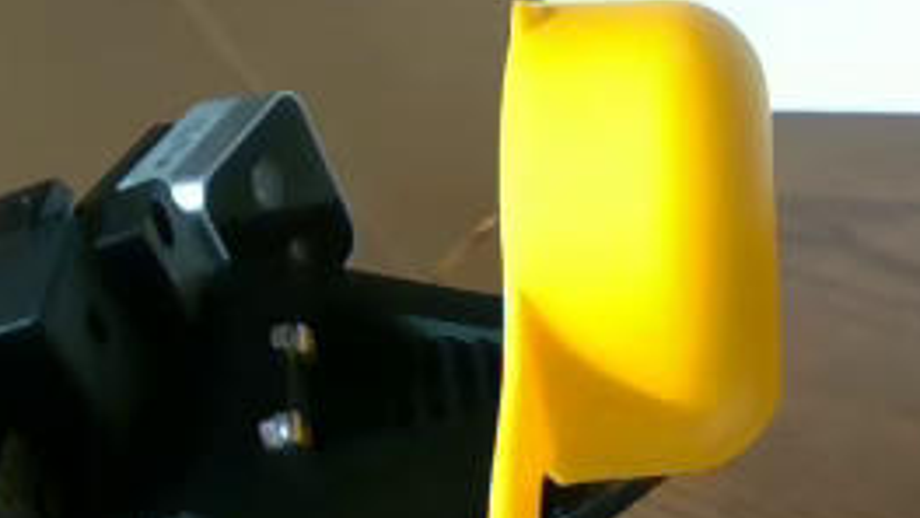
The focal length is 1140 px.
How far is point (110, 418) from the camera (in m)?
0.15
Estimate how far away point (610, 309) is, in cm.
11.9
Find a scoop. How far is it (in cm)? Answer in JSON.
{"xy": [638, 127], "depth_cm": 11.9}
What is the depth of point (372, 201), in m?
0.84
